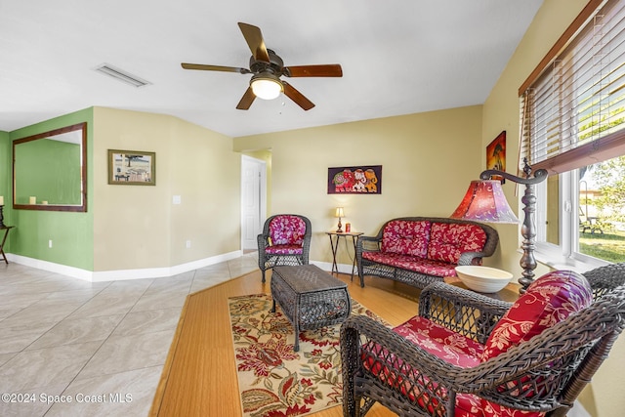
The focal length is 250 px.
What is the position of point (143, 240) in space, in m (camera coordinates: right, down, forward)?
(-2.49, 0.47, 3.64)

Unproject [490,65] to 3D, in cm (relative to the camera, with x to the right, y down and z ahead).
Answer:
(169, -135, 234)

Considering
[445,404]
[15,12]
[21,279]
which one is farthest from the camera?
[21,279]

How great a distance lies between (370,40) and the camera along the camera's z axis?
2.00 meters

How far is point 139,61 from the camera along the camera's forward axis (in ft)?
7.50

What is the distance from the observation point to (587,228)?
4.56 ft

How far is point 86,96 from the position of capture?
3061 mm

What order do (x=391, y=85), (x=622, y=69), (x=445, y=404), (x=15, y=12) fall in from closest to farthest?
1. (x=445, y=404)
2. (x=622, y=69)
3. (x=15, y=12)
4. (x=391, y=85)

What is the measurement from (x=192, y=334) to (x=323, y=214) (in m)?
2.60

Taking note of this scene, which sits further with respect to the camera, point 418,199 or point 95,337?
point 418,199

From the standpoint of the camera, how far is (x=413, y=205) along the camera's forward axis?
3.59 metres

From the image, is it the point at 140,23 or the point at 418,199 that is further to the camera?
the point at 418,199

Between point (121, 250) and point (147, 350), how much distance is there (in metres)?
2.27

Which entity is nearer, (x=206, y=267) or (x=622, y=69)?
(x=622, y=69)

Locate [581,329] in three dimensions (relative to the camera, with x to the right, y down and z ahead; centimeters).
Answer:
(59, 27, 54)

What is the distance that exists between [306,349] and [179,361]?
910mm

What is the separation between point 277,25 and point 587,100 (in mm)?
1885

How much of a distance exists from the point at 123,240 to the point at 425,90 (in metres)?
4.46

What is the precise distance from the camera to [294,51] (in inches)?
83.8

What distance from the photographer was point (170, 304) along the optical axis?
2719mm

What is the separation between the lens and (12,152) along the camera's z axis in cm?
446

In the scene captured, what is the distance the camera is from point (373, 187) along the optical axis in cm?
382

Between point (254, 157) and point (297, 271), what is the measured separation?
12.7 ft
